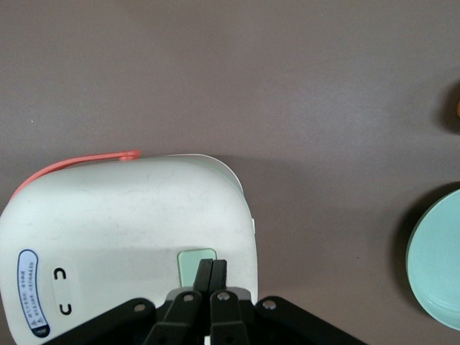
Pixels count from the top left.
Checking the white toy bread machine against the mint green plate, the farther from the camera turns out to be the mint green plate.
